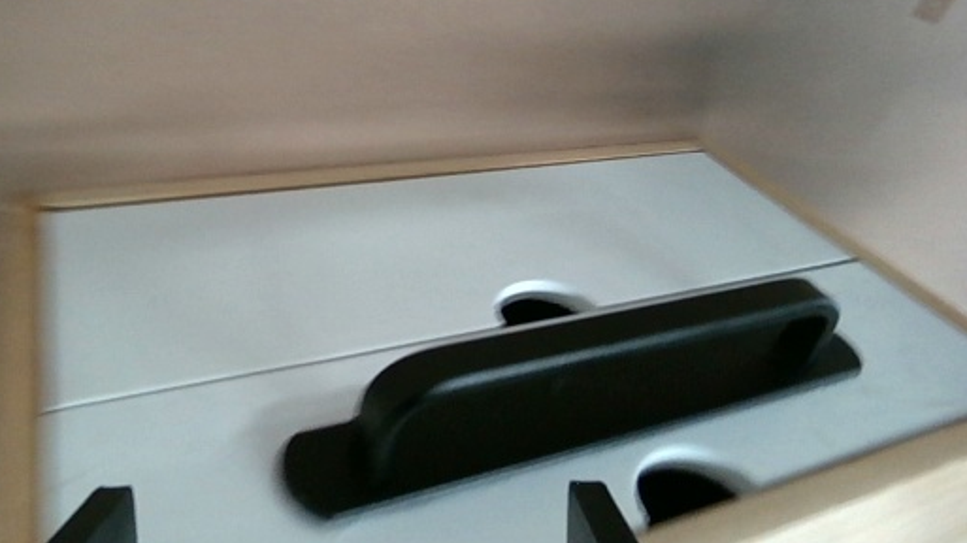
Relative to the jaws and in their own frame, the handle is six centimetres right, one centimetre up and five centimetres forward.
